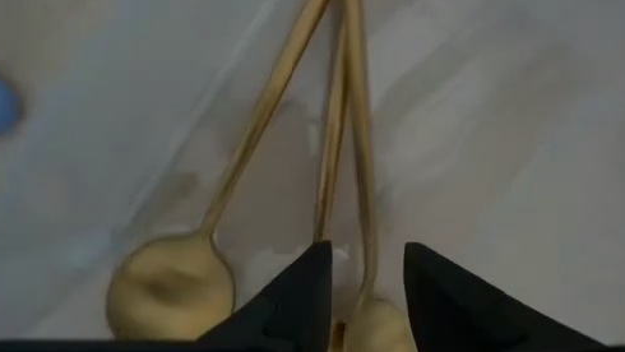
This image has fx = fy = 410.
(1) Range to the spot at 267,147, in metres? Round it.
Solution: Around 0.14 metres.
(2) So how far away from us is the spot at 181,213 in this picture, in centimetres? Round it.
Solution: Around 14 centimetres.
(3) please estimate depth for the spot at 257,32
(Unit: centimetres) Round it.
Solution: Around 14 centimetres.
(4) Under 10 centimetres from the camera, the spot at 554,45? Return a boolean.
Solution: False
